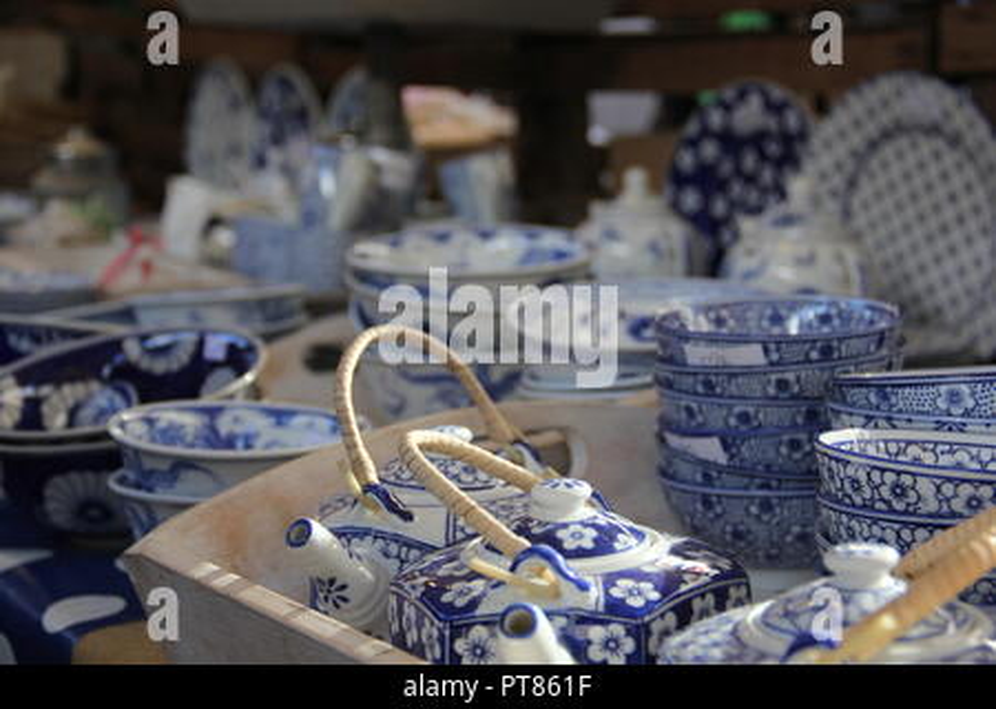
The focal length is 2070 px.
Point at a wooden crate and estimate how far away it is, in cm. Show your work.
Location: (262, 508)
Endpoints: (142, 597), (651, 433)
Size in pixels = sqrt((651 - 142)^2 + (597 - 433)^2) = 535 px
Actual size: about 28.2 cm
Distance = focal length * actual size / size in pixels = 2070 * 28.2 / 535 = 109.1 cm
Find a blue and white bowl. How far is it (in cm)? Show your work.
Location: (204, 311)
Endpoints: (49, 313), (304, 309)
Size in pixels = sqrt((304 - 49)^2 + (313 - 309)^2) = 255 px
Actual size: about 21.0 cm
Distance = focal length * actual size / size in pixels = 2070 * 21.0 / 255 = 170.5 cm
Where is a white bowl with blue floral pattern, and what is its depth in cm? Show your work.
Location: (215, 442)
Endpoints: (122, 453), (341, 430)
Size in pixels = sqrt((341 - 122)^2 + (453 - 430)^2) = 220 px
Actual size: about 14.1 cm
Distance = focal length * actual size / size in pixels = 2070 * 14.1 / 220 = 132.7 cm
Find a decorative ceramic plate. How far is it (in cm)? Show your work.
Location: (738, 158)
Endpoints: (691, 222), (784, 89)
Size in pixels = sqrt((784 - 691)^2 + (222 - 89)^2) = 162 px
Actual size: about 15.2 cm
Distance = focal length * actual size / size in pixels = 2070 * 15.2 / 162 = 194.2 cm
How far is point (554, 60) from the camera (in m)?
2.288
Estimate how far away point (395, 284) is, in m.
1.409
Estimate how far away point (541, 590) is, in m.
0.928
